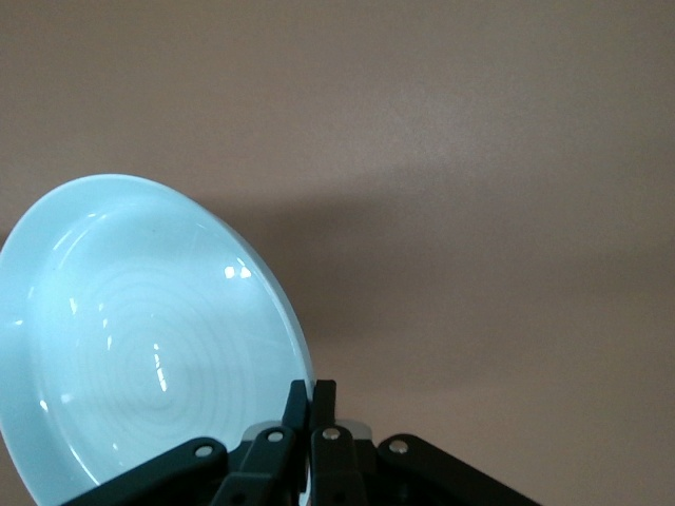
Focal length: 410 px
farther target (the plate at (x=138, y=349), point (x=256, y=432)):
The plate at (x=138, y=349).
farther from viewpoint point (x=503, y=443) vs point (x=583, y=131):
Point (x=503, y=443).
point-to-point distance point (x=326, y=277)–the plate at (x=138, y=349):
7 in.
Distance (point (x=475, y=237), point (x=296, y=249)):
6 in.
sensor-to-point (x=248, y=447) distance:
5 in.
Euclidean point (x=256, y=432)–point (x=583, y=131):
13 in.
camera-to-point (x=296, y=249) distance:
13 in.
